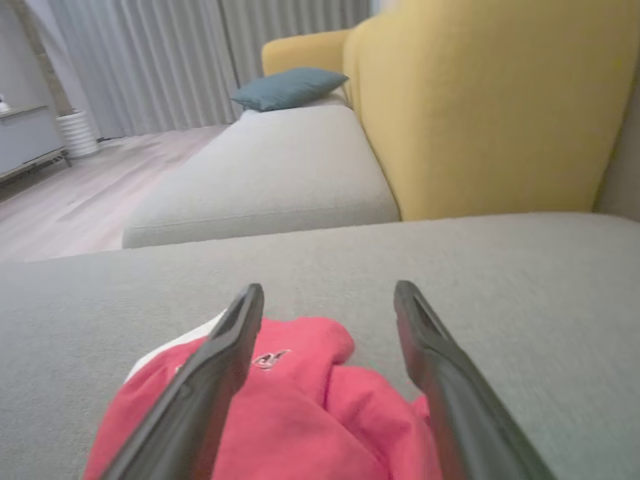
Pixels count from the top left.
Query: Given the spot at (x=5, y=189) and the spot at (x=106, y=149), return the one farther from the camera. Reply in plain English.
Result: When the spot at (x=5, y=189) and the spot at (x=106, y=149) are compared by camera distance, the farther is the spot at (x=106, y=149).
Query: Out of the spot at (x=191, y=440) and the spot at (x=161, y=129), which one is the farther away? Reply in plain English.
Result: Comparing how far the spot at (x=191, y=440) and the spot at (x=161, y=129) are from the camera, the farther is the spot at (x=161, y=129).
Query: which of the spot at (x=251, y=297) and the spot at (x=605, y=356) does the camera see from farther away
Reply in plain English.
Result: From the camera's viewpoint, the farther of the spot at (x=251, y=297) and the spot at (x=605, y=356) is the spot at (x=605, y=356).
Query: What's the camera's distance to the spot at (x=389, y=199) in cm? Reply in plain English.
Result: The spot at (x=389, y=199) sits 66.2 cm from the camera.
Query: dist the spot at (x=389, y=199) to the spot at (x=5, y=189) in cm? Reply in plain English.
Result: The spot at (x=389, y=199) and the spot at (x=5, y=189) are 311.1 cm apart.
